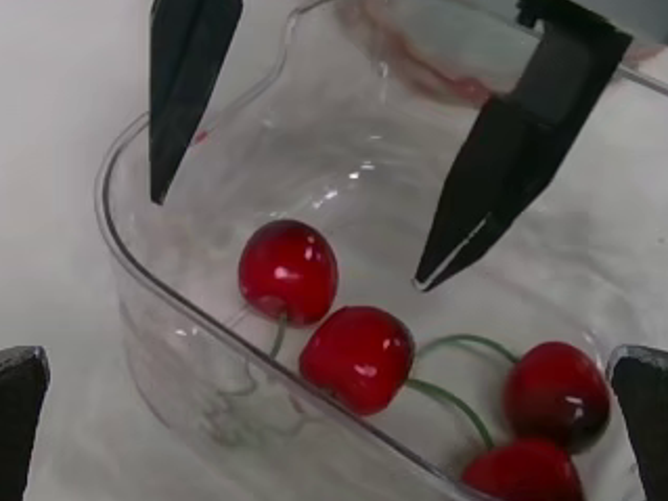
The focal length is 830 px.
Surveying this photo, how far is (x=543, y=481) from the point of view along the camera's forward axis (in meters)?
0.209

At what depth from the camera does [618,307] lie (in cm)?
28.1

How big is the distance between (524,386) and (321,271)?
68 millimetres

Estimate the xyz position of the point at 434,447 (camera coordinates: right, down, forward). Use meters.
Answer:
(0.028, 0.056, 0.236)

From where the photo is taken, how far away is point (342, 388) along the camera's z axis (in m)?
0.231

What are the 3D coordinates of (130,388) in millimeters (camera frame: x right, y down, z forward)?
(-59, 40, 233)

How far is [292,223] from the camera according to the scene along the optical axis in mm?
259

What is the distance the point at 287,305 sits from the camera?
0.252m

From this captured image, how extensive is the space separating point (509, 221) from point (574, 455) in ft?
0.257

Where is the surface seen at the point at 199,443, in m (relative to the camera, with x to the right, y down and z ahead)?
(-0.037, 0.054, 0.226)

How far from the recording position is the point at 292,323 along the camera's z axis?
0.255 meters

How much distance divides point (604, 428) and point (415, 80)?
0.543ft

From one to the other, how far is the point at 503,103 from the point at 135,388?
12.7 centimetres

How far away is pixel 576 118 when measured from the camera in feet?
0.586

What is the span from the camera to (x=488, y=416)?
0.245 metres

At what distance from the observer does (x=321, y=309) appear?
0.842ft

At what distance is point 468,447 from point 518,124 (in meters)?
0.098

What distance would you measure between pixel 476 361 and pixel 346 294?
4.6 centimetres
